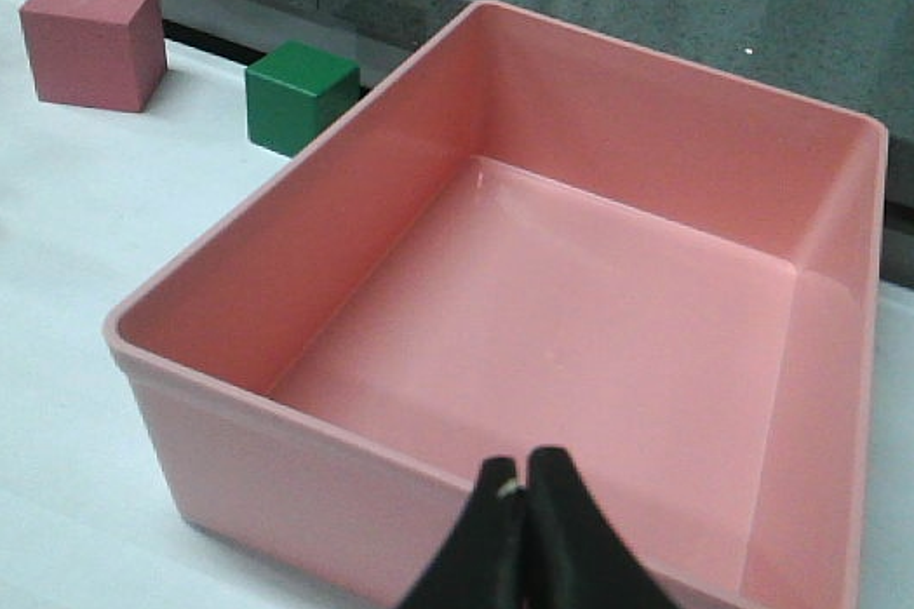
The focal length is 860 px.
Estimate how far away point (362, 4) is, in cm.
52.7
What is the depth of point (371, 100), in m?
0.39
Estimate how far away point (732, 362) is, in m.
0.44
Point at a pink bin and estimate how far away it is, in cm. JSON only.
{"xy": [592, 244], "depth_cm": 49.9}
